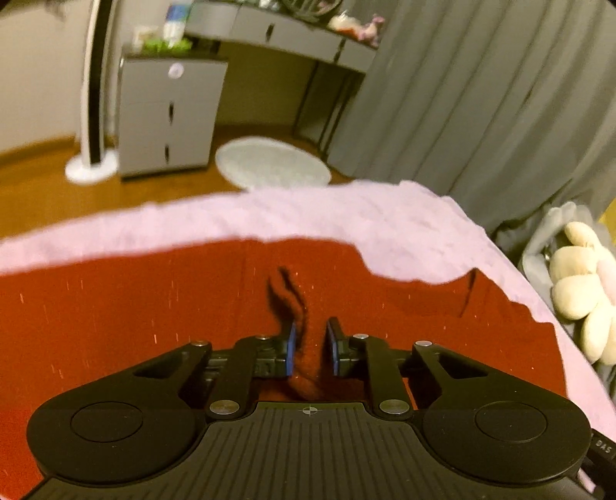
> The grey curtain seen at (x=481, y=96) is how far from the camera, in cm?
I'd say 90.2 centimeters.
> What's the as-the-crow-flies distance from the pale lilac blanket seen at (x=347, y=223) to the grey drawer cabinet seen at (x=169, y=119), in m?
That's roughly 0.945 meters.
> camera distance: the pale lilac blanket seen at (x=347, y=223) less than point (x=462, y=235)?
Yes
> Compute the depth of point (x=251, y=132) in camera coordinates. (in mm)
About 1634 millimeters from the camera.
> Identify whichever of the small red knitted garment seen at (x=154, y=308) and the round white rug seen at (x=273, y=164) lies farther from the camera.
The round white rug is the more distant one.
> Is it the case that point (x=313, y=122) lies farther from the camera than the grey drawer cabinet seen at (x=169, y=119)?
Yes
